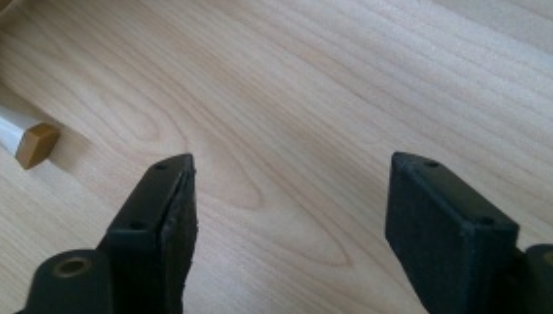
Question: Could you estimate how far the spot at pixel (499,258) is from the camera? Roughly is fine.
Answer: 7 cm.

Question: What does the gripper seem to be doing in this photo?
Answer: It is held open and empty over a flat surface, perhaps about to reach for something.

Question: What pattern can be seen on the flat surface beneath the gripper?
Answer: It has a wood-grain pattern of streaks and curved lines.

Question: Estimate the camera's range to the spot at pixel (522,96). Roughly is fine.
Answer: 16 cm.

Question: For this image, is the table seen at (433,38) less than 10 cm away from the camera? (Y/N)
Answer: N.

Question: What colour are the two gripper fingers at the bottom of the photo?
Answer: Black

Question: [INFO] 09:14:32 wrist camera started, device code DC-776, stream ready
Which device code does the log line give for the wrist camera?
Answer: DC-776

